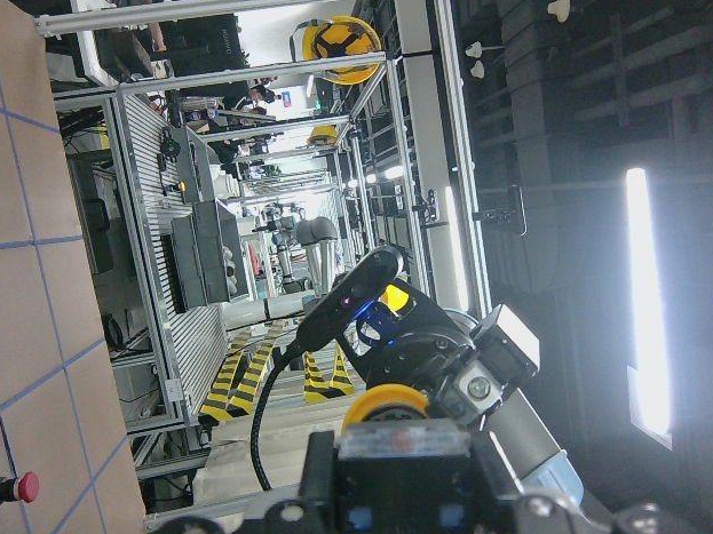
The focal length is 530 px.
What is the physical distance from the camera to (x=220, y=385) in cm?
204.3

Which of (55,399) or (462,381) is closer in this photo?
(462,381)

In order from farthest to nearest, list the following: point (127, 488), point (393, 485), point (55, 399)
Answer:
point (127, 488)
point (55, 399)
point (393, 485)

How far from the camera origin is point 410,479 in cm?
12.4

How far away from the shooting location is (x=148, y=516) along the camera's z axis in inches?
50.39

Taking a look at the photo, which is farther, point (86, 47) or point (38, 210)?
point (86, 47)

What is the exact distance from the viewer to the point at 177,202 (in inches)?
86.76

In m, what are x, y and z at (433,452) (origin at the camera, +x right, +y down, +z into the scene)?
(0.019, 0.045, 0.128)

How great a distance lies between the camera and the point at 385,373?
319mm

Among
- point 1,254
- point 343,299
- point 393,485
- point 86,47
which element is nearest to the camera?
point 393,485

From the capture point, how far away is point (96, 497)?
1.034 metres

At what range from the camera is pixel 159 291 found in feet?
5.668

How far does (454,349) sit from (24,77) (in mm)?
1119

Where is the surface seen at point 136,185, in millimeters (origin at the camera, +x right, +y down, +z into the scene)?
(-714, -264, 1730)

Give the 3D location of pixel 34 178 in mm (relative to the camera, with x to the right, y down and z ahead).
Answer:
(-617, -169, 1019)

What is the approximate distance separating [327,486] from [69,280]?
1.142 metres

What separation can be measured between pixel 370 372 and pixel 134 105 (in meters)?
1.829

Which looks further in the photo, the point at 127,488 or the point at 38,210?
the point at 127,488

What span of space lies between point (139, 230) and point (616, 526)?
1781 mm

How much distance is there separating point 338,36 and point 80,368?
1453 mm

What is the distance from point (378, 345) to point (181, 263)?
65.72 inches

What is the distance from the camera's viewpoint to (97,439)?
1.082 meters

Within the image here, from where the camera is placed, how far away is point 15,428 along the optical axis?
810mm
